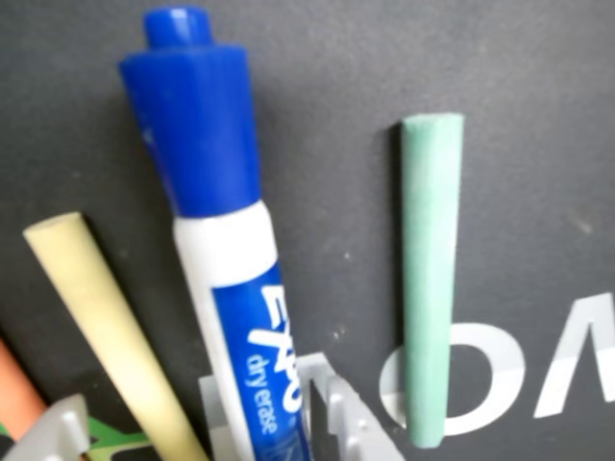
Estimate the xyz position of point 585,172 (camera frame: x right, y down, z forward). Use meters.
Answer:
(0.056, -0.013, 0.066)

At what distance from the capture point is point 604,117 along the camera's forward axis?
6.2cm

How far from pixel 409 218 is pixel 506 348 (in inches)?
1.94

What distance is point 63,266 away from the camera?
62 mm

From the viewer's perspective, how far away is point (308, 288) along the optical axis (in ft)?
0.248

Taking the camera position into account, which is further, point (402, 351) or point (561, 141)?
point (402, 351)

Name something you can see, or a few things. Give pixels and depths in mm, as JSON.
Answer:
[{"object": "blue marker", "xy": [226, 269], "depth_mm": 54}]

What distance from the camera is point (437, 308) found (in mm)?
69

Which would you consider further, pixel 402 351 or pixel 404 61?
pixel 402 351

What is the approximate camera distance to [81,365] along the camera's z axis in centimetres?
8.4

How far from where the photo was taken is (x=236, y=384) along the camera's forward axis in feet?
0.209

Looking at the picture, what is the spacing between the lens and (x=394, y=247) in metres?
0.072

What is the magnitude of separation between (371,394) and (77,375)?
0.249 feet

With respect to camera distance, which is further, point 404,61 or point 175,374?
point 175,374

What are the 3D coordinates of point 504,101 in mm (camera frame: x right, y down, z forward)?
(36, -24, 60)

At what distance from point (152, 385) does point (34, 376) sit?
35 mm

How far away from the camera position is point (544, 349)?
85 millimetres
